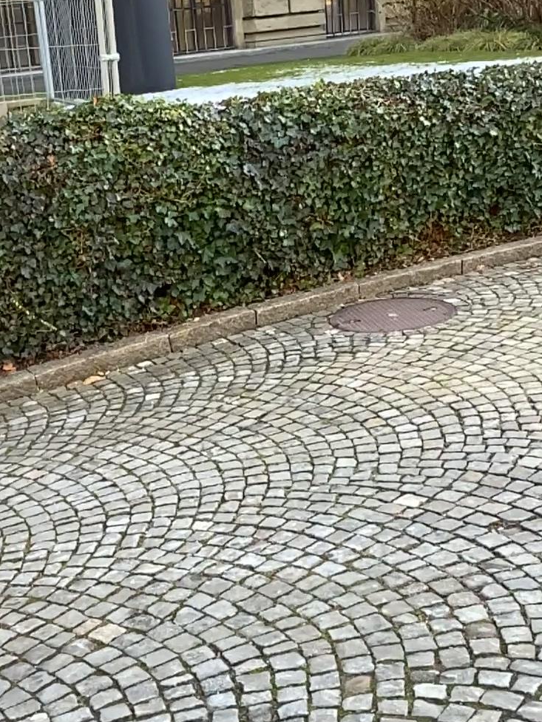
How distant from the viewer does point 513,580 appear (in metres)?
3.72

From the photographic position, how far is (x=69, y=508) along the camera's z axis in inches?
190

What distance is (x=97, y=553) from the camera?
437 cm

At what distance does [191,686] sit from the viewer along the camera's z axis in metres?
3.32

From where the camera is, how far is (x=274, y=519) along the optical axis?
4447 mm

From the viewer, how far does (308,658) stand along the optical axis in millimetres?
3377

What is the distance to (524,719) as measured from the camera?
2912 millimetres
